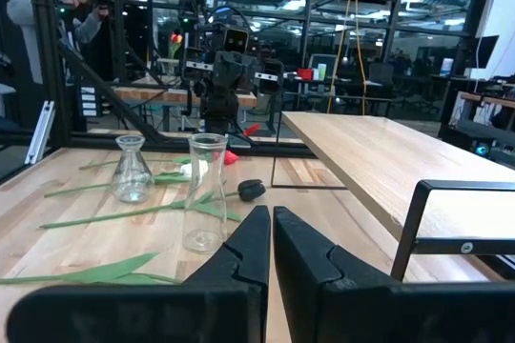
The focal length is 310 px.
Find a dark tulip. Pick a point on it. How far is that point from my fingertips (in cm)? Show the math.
Where the fingertips would meet: pixel (278, 221), depth ≈ 10.9 cm
Dark tulip: pixel (251, 189), depth ≈ 52.0 cm
Ahead = object depth - fingertip depth = 52.0 - 10.9 = 41.1 cm
Right of the fingertips ≈ -0.6 cm
Down from the fingertips ≈ 1.6 cm
Straight-line distance = √(ahead² + right² + down²) = √(41.1² + (-0.6)² + 1.6²) = 41.1 cm
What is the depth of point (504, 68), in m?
3.833
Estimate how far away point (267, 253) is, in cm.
7.2
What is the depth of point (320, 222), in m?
0.485
